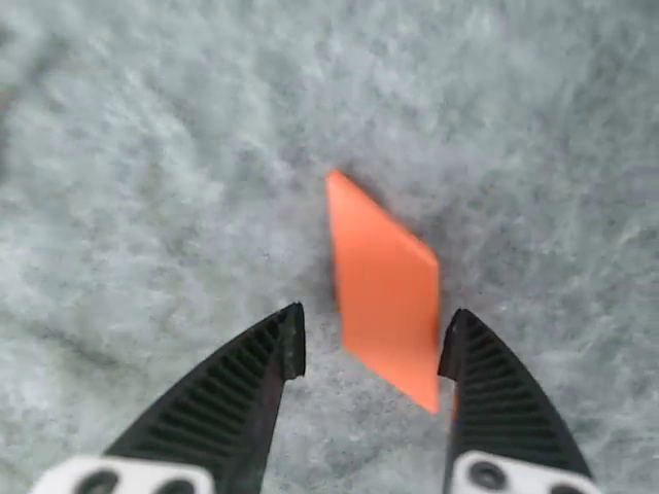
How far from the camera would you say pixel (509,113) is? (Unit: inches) 4.4
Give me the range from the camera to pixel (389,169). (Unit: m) 0.115
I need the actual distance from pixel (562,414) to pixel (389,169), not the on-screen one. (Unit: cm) 9.3
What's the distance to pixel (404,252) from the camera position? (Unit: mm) 111
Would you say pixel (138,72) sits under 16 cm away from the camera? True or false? True
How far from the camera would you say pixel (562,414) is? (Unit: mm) 141
